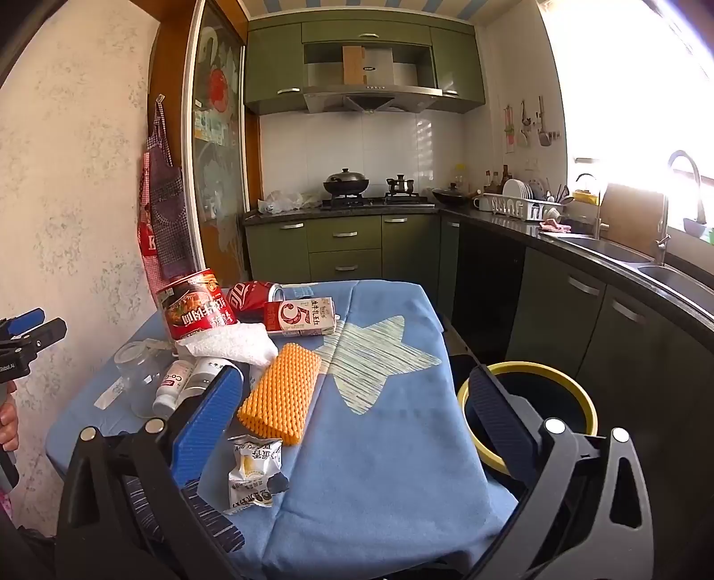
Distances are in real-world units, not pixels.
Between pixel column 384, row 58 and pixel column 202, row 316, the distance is 2.062 metres.
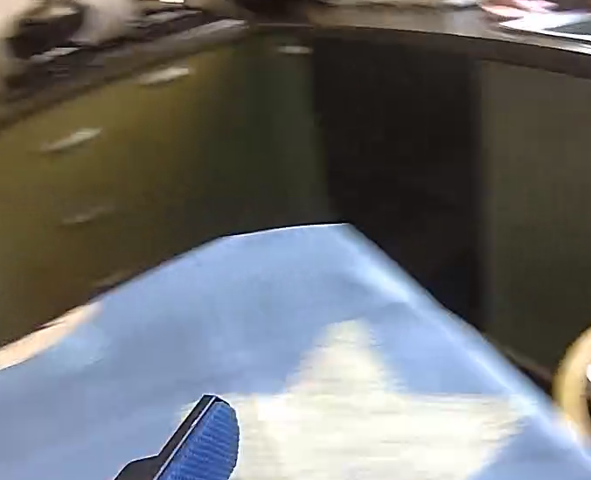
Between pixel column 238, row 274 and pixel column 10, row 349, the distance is 0.230 metres.
